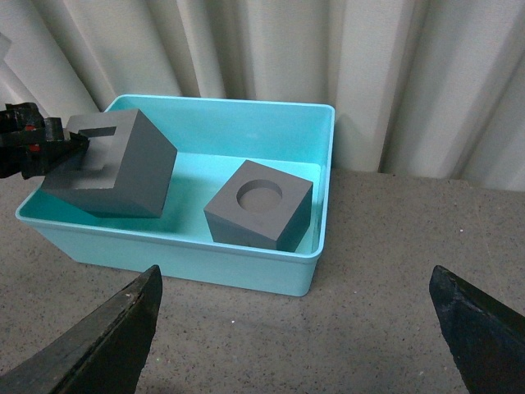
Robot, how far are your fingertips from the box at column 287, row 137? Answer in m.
approximately 0.396 m
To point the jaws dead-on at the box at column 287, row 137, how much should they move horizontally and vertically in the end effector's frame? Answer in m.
right by 0.027 m and down by 0.090 m
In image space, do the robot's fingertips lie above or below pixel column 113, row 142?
below
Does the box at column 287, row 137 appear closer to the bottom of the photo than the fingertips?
no
